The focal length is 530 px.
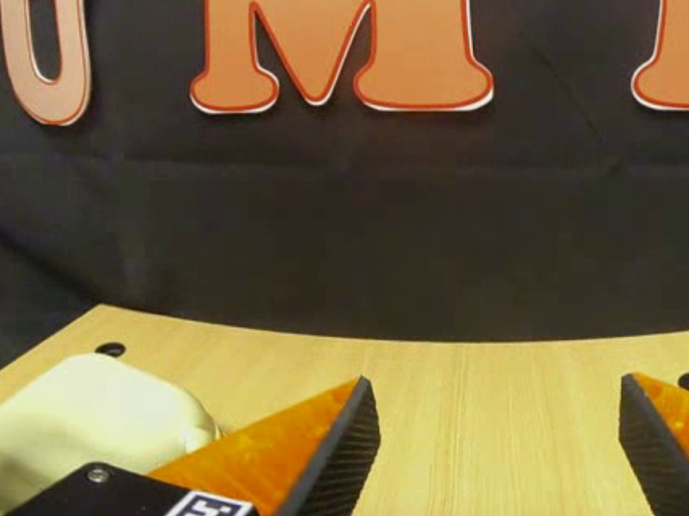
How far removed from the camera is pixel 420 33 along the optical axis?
1.630 feet

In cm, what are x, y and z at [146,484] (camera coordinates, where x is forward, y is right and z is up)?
(9.9, -4.7, -5.8)

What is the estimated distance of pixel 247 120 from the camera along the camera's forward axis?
0.610 meters

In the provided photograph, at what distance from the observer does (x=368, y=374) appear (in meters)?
0.683

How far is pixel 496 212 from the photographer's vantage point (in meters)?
0.597

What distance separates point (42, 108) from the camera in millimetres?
691

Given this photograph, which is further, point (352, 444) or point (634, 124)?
point (634, 124)

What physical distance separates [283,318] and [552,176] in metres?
0.453

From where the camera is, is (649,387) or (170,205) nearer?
(649,387)

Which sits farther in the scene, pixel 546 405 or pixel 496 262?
pixel 496 262

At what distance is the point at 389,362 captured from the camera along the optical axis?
70.9 centimetres

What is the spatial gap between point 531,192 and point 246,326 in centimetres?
49.7

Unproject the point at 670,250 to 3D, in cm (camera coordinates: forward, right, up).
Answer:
(56.9, 40.6, -0.5)

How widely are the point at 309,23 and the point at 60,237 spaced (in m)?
0.617

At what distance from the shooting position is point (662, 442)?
10.4 cm

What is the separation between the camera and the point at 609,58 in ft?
1.510

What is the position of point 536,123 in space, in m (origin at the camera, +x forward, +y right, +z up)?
(0.523, 0.208, 0.165)

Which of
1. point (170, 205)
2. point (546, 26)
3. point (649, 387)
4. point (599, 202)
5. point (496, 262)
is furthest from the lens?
point (170, 205)

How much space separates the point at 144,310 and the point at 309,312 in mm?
322

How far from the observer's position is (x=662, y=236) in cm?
56.1

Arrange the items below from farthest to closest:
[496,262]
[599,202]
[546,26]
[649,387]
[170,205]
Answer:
1. [170,205]
2. [496,262]
3. [599,202]
4. [546,26]
5. [649,387]

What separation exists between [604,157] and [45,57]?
0.794 m

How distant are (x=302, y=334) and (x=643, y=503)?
543 millimetres
